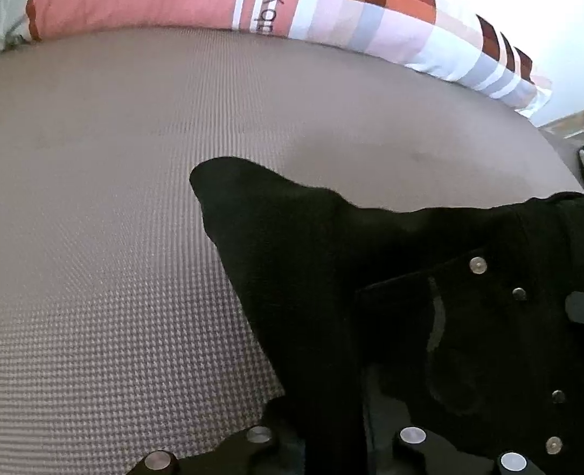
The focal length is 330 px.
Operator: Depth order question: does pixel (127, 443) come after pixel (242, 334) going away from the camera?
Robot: No.
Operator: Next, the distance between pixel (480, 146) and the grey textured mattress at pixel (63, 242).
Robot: 43.9 centimeters.
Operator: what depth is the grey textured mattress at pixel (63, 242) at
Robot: 15.7 centimeters.
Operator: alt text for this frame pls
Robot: Close-up of dark fabric with round metal fasteners bunched up on a plain woven surface.
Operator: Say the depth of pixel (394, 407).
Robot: 8.9 centimeters.
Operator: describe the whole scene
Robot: A black cloth item, probably a garment, lies rumpled on a grey textured surface that looks like a mattress. A striped fabric with red, white and grey bands runs along the top edge. Dark parts with round metal heads, likely the gripper, show at the bottom.
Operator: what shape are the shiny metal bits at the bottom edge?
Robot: They're round, like small discs or bolt heads.
